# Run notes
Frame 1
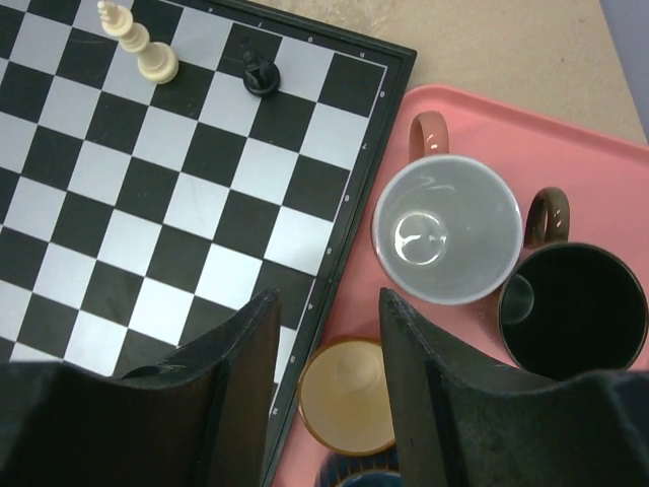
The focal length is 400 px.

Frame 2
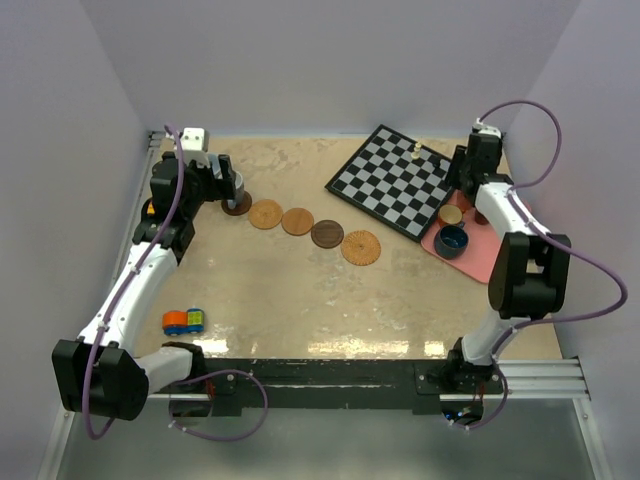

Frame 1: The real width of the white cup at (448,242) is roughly 67 mm.
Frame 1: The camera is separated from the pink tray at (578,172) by 262 mm.
